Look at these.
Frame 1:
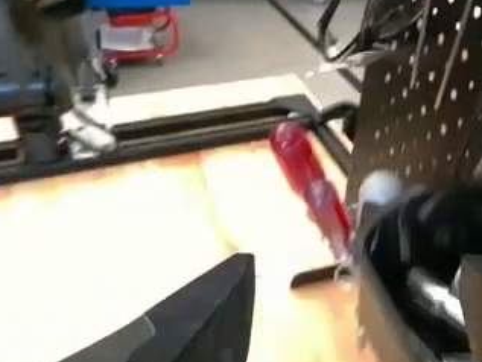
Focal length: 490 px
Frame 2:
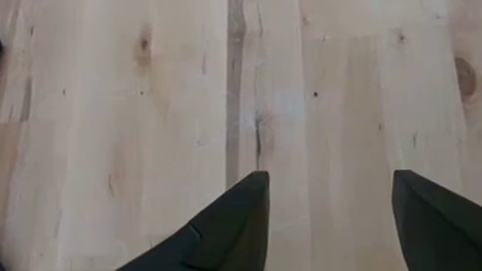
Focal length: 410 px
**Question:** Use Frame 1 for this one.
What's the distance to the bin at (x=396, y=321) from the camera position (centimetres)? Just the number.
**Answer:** 15.0

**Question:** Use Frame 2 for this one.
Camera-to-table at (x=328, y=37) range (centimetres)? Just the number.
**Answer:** 23.4

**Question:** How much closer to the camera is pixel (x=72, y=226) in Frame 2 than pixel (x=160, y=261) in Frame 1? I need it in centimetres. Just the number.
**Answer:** 31.6

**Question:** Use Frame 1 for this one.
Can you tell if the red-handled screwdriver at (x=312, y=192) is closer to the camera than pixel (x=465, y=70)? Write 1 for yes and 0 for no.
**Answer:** 0

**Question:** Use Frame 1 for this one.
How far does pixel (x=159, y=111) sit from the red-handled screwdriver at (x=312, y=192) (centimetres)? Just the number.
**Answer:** 52.1

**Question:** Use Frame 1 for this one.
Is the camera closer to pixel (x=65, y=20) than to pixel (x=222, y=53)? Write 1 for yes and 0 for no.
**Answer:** 1

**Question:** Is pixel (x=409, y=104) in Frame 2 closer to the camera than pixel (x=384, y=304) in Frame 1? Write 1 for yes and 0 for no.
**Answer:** 0

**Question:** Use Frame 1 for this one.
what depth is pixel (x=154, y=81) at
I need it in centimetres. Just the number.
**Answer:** 261.7

